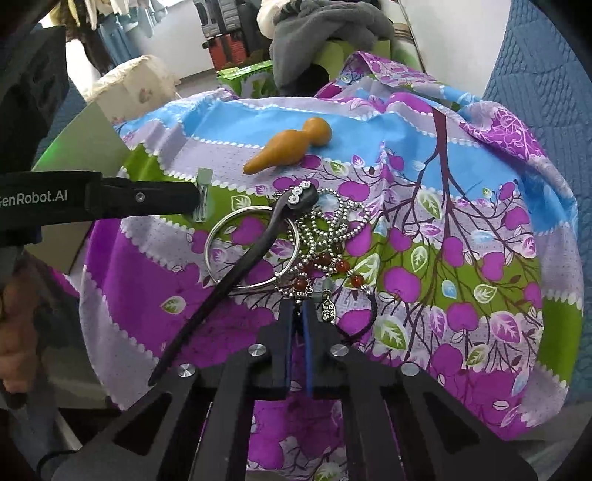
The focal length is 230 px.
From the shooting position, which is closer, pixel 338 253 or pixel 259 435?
pixel 259 435

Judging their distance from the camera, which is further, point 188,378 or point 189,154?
point 189,154

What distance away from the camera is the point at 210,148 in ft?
0.686

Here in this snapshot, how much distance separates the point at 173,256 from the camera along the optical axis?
0.152 meters

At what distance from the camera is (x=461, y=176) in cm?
16.3

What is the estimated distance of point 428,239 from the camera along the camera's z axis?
0.139m

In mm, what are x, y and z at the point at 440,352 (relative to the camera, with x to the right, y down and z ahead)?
(87, 62, 104)

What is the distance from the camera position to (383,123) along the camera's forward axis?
7.34 inches

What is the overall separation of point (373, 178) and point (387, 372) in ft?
0.475

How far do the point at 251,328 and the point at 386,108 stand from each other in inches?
9.82

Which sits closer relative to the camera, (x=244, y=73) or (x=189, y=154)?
(x=189, y=154)

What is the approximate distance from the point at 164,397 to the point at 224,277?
83 millimetres

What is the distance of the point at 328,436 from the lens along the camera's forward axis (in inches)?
3.34

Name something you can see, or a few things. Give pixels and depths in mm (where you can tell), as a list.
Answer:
- black hair stick [241,266]: 131 mm
- silver bangle [218,233]
- red-bead bracelet [322,261]
- patterned cloth [463,207]: 150 mm
- silver bead chain [333,225]

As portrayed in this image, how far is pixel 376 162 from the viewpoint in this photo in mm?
174

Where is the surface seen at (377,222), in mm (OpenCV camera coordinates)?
(54, -16, 139)

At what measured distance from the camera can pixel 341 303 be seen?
0.125m

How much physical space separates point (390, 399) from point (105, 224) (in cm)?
24.7
